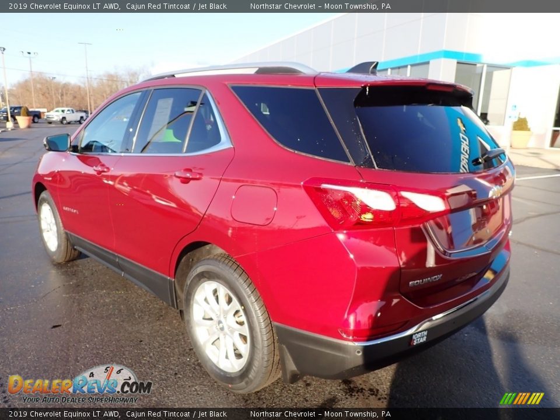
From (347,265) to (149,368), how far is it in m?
1.64

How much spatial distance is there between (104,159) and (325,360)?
2.47 meters

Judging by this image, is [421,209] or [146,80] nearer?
[421,209]

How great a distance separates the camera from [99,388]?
2424 mm

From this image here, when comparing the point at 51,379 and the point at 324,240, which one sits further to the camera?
the point at 51,379

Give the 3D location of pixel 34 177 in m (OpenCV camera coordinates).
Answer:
(-2.78, -0.37, 4.48)

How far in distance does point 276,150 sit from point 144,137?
1.41 meters

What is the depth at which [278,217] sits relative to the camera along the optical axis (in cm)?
192

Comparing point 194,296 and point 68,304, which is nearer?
point 194,296

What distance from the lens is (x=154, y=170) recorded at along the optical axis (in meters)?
2.69

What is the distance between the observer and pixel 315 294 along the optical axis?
6.03 ft

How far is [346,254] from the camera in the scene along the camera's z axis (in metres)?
1.72

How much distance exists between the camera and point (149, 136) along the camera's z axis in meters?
2.99

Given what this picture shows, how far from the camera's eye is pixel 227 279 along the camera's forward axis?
86.6 inches

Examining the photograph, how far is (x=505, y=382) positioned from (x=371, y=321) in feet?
4.52

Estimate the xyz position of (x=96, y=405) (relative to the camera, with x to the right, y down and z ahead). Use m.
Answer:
(-1.06, 1.13, 2.29)

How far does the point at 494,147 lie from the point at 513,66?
20.1m

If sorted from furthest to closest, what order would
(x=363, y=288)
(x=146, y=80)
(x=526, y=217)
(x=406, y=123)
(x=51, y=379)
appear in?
1. (x=526, y=217)
2. (x=146, y=80)
3. (x=51, y=379)
4. (x=406, y=123)
5. (x=363, y=288)

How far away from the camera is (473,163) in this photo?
2182mm

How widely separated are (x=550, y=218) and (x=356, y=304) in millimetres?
6401

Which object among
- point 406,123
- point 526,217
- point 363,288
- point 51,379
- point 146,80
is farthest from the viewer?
point 526,217

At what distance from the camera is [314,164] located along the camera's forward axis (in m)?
1.90

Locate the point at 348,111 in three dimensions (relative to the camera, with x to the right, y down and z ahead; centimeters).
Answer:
(33, -48, 193)
